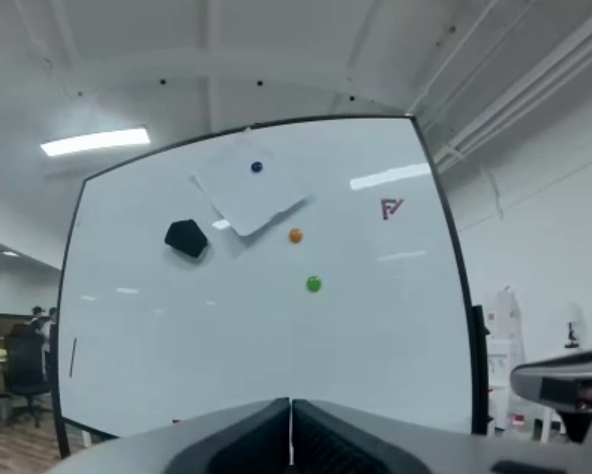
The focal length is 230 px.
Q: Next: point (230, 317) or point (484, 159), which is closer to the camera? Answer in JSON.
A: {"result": "point (230, 317)"}
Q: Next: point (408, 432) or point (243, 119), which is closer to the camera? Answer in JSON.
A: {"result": "point (408, 432)"}
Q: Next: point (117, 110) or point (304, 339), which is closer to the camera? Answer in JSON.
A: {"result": "point (304, 339)"}
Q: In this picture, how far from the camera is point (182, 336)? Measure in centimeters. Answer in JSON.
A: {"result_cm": 45}
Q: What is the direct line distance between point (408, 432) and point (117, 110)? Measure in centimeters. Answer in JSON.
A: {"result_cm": 383}
